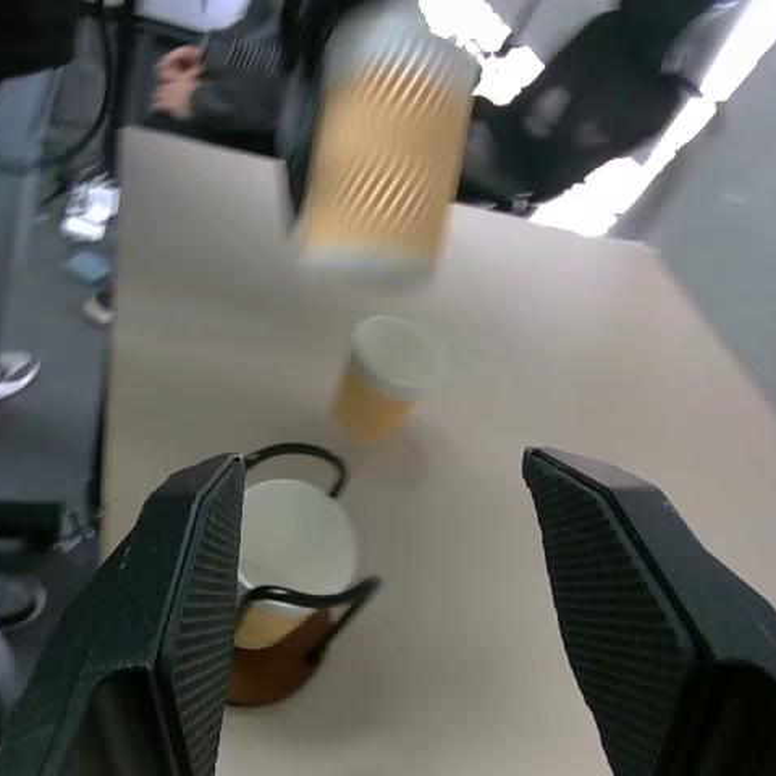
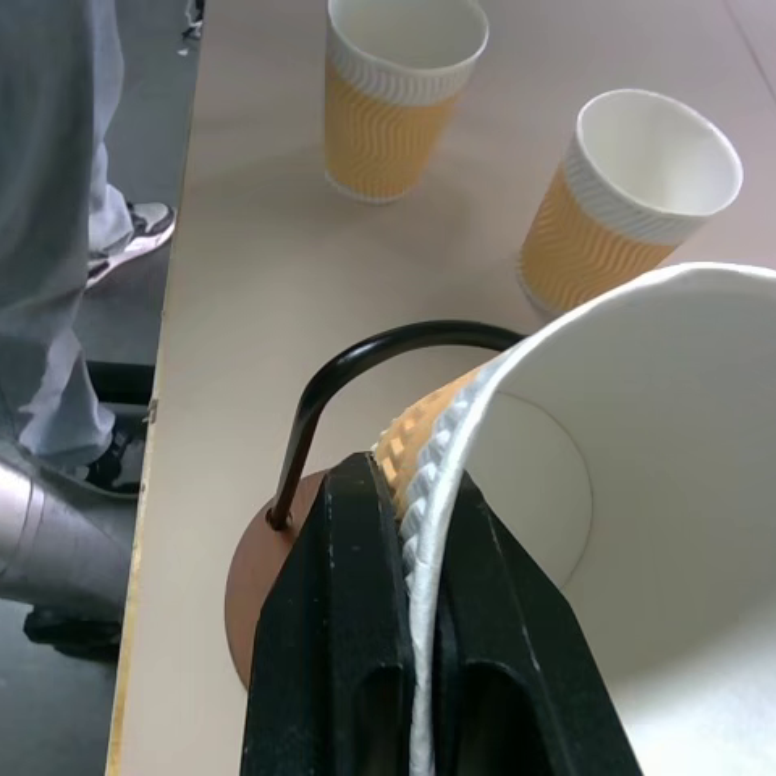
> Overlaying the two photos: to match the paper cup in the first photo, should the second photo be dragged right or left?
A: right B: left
B
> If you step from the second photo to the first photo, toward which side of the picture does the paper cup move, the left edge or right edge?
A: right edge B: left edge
B
